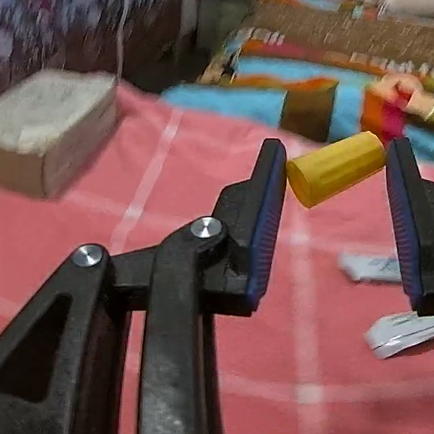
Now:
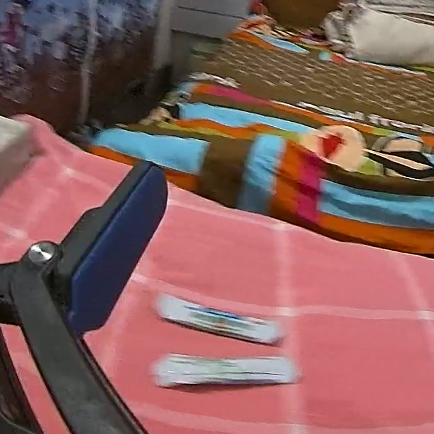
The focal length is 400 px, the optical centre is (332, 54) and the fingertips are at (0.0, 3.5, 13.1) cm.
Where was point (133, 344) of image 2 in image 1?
[334, 313]
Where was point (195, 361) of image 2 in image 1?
[409, 318]
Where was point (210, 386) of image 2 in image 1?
[432, 342]
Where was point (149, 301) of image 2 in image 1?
[332, 262]
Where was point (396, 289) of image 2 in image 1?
out of view
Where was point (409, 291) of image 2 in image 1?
out of view
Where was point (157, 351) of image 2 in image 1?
[360, 317]
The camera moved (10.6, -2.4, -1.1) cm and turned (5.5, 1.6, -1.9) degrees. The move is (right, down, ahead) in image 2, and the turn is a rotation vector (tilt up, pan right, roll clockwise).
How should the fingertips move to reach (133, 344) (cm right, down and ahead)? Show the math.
In image 1: (334, 313)
Lens distortion: too large to triangulate
Depth by eye ≈ 16.5 cm
Right of the camera ≈ -11.6 cm
Down from the camera ≈ 16.9 cm
From the fingertips = (right, down, depth) − fingertips = (-11.6, 16.9, 16.5) − (0.0, 3.5, 13.1) = (-11.6, 13.4, 3.4) cm
Between the fingers? no
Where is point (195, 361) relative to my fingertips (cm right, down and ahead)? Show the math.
In image 1: (409, 318)
Lens distortion: too large to triangulate
Depth by eye ≈ 16.3 cm
Right of the camera ≈ -7.5 cm
Down from the camera ≈ 17.0 cm
From the fingertips = (right, down, depth) − fingertips = (-7.5, 17.0, 16.3) − (0.0, 3.5, 13.1) = (-7.5, 13.5, 3.2) cm
Between the fingers? no
